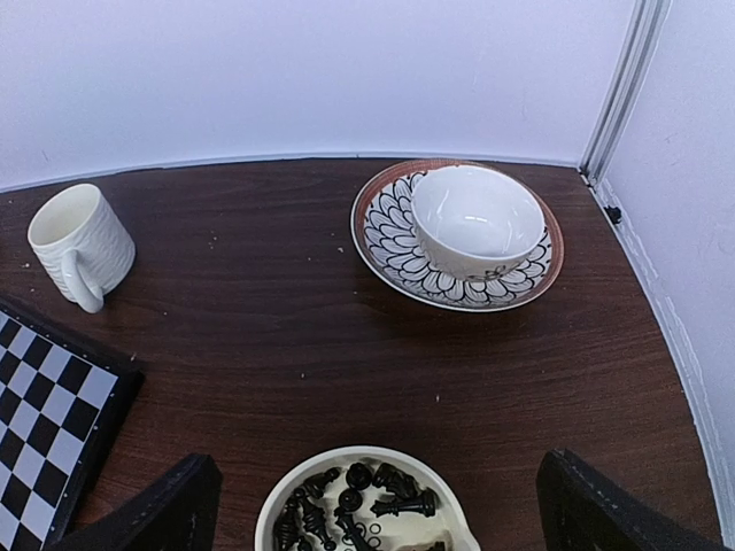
**How much should the hand move up or down, in its own frame, to line up with the bowl at (409, 530)? Report lengths in centimetres.**
down: 15.1

**Along the tool's pointing axis, how far past the tip is the bowl at (409, 530)? Report lengths in centimetres. Leave out the unit.**
6.6

**How much distance separates the camera from the cup at (80, 241)? Report lengths in centimetres. Leave out the unit.**
28.9

**What lateral correction lines the TCP up with the cup at (80, 241)? Report lengths in centimetres.**
left: 27.1

